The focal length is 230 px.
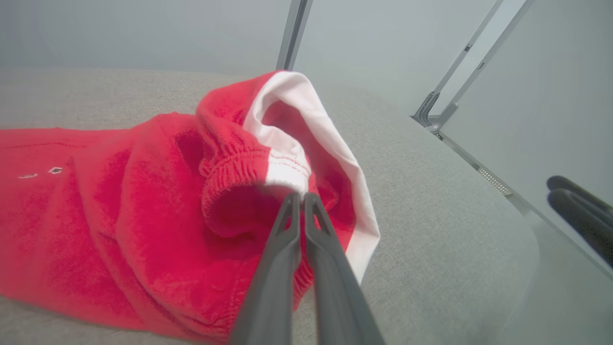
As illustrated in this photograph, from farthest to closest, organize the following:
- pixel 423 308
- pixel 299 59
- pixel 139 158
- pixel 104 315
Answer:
pixel 299 59, pixel 423 308, pixel 139 158, pixel 104 315

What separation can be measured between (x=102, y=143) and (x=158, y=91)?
11.8cm

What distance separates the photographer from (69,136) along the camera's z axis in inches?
6.97

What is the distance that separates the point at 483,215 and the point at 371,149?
17.9 centimetres

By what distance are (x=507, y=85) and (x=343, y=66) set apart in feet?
2.601

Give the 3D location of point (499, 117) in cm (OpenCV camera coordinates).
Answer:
(90.2, -30.1, 107.1)

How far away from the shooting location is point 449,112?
1.263 metres

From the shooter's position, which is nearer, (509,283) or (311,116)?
(311,116)

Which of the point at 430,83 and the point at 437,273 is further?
the point at 430,83

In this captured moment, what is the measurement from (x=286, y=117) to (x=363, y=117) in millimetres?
296

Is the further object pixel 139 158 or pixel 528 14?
pixel 528 14

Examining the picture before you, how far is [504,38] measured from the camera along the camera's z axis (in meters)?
1.021

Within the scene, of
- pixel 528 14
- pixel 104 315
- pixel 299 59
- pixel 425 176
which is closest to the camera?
pixel 104 315

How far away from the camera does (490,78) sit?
1.085 m

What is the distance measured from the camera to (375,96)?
0.521m

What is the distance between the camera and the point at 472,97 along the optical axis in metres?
1.161

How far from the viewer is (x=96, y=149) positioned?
16.5 cm

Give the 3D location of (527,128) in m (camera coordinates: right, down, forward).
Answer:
(0.958, -0.231, 0.981)

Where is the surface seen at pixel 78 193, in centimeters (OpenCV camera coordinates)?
(-15.0, 0.7, 15.0)

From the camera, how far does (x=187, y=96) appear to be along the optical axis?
273mm

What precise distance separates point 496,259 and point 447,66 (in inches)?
49.30

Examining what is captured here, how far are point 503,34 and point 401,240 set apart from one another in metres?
1.368

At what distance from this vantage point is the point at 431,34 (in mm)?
959
